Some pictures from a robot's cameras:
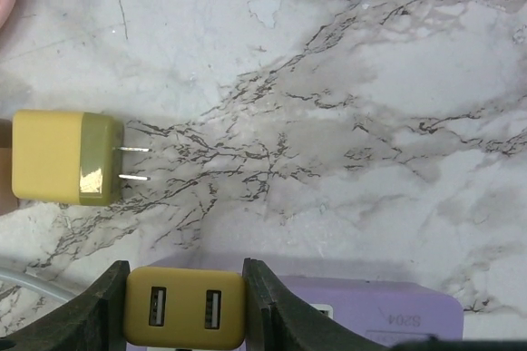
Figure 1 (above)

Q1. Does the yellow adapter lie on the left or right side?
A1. left

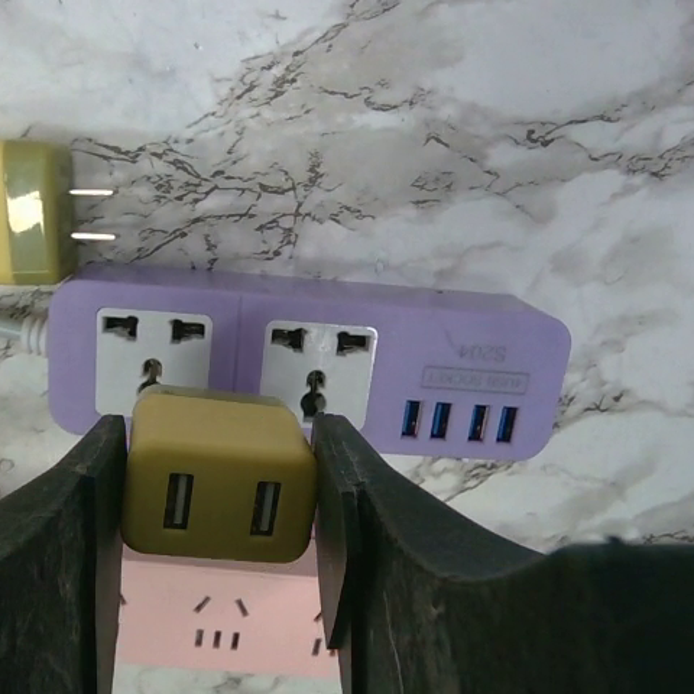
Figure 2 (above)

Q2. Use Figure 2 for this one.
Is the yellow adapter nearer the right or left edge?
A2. left

